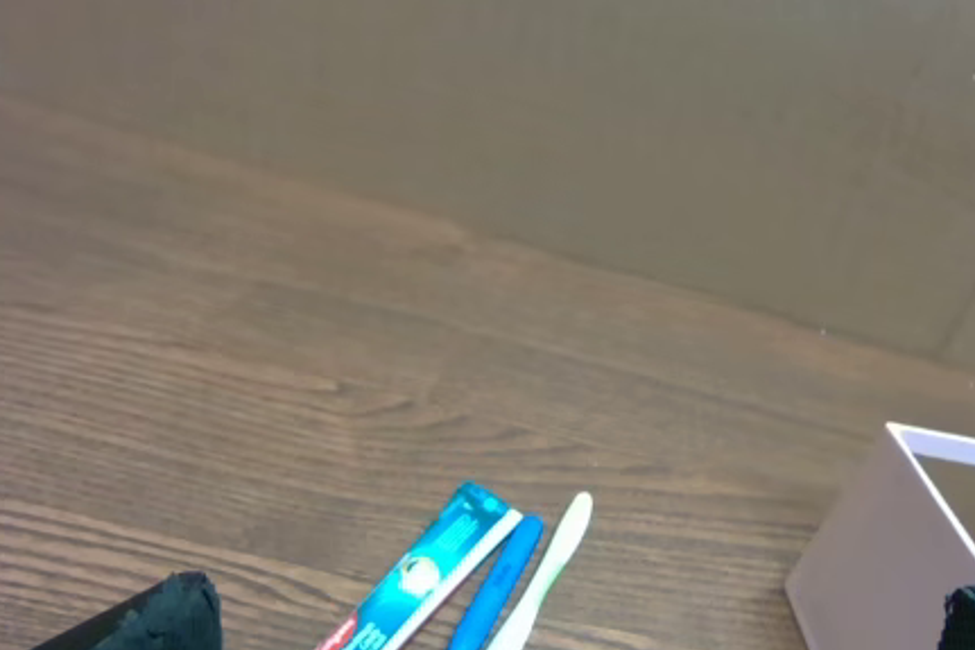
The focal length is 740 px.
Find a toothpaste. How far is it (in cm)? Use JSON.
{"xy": [476, 522], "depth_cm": 31.7}
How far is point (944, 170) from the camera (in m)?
0.57
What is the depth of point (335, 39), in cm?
52.8
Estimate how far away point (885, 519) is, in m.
0.29
